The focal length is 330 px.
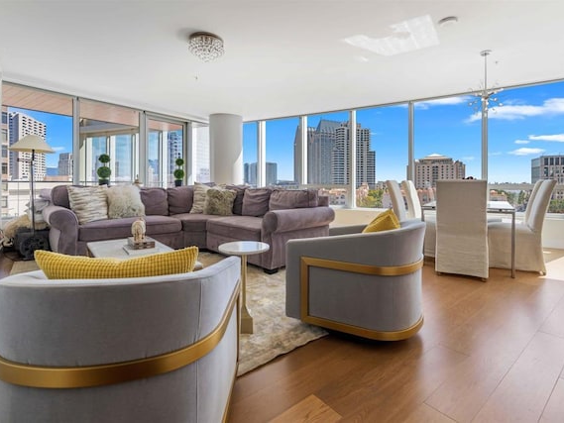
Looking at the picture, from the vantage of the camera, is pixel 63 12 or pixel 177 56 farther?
pixel 177 56

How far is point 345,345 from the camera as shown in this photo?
1.89 m

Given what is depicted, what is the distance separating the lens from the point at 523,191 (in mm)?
5080

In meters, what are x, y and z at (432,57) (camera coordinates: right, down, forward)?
(1.81, -1.84, 3.92)

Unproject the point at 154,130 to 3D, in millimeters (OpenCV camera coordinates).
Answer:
(-2684, -1706, 6859)

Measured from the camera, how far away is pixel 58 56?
3908 mm

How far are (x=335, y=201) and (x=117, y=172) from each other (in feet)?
14.6

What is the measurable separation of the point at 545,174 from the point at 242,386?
547cm

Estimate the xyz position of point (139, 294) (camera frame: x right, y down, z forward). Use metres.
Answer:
(-0.34, 0.20, 0.78)

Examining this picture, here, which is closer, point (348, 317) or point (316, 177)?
point (348, 317)

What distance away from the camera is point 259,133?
7.91 meters

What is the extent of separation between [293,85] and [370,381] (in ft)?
14.7

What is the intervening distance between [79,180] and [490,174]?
22.5 ft

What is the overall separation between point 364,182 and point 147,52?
4543mm

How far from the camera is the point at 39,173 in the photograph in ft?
16.9

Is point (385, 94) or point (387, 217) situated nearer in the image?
point (387, 217)

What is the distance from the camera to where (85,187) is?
390 cm

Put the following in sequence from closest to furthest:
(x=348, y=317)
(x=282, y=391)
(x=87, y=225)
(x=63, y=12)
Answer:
(x=282, y=391)
(x=348, y=317)
(x=63, y=12)
(x=87, y=225)

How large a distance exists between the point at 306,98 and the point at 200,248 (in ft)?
10.8

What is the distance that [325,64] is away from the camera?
13.7ft

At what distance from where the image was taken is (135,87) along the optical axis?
5141mm

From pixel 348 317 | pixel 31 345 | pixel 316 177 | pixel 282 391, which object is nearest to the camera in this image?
pixel 31 345

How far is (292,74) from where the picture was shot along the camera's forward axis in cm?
454
